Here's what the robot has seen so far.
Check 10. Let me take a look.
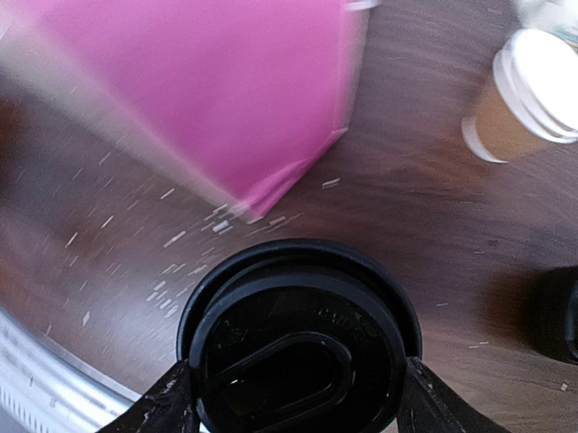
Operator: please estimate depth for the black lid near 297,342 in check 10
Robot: Roughly 8.4 centimeters.
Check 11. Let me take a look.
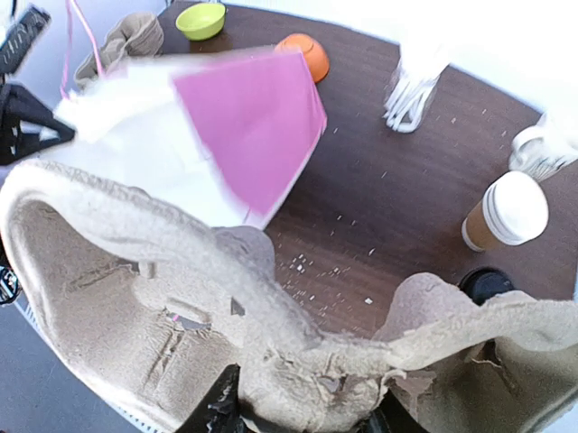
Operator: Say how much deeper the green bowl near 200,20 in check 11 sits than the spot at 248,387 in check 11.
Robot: Roughly 53.0 centimeters.
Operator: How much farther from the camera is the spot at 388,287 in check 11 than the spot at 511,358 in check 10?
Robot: 17.7 centimeters.
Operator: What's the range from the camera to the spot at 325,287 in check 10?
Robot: Roughly 8.4 centimeters.
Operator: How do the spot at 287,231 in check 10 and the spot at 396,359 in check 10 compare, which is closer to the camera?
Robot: The spot at 396,359 in check 10.
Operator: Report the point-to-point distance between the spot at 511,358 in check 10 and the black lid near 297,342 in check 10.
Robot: Roughly 27.2 centimeters.
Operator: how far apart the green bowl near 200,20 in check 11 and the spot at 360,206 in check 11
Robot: Roughly 56.6 centimeters.
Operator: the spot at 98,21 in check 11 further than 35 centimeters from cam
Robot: Yes.
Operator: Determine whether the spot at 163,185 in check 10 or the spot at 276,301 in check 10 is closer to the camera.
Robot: The spot at 276,301 in check 10.
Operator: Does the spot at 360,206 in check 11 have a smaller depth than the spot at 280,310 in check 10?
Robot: No.
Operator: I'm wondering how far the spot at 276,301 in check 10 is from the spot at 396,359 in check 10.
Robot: Roughly 4.0 centimeters.
